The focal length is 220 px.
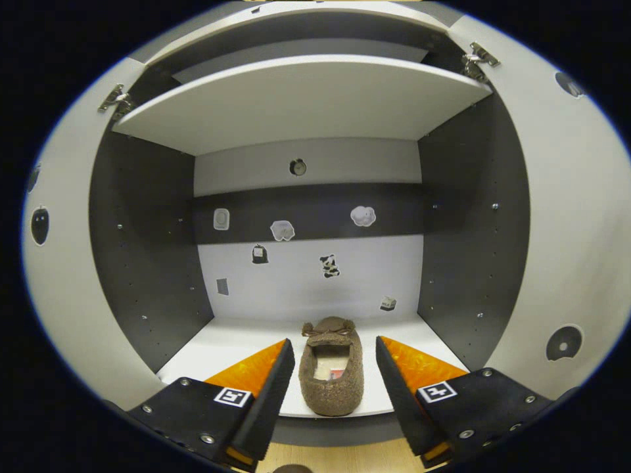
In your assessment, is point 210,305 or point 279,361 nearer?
point 279,361

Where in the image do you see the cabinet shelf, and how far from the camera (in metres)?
(223, 345), 0.377 metres

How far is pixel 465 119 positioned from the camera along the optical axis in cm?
22.0

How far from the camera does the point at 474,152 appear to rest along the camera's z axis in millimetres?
222

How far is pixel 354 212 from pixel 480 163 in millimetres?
284

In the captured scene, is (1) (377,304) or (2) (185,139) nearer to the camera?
(2) (185,139)

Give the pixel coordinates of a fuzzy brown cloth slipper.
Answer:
(330,373)

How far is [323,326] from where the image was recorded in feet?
1.142

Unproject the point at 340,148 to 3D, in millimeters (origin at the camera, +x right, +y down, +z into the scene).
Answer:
(52, -224, 431)

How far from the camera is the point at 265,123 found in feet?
1.040

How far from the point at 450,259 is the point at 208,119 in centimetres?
49.5

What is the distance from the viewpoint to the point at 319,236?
461mm

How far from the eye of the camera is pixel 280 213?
45.6cm

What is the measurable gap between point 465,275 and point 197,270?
567 mm

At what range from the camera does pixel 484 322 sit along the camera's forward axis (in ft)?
0.680

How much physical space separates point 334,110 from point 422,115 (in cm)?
15.3

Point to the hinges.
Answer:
(478, 55)

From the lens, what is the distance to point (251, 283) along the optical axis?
48.1 cm

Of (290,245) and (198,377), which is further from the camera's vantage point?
(290,245)

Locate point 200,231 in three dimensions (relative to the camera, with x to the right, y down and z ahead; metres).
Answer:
(-0.279, -0.015, 0.460)
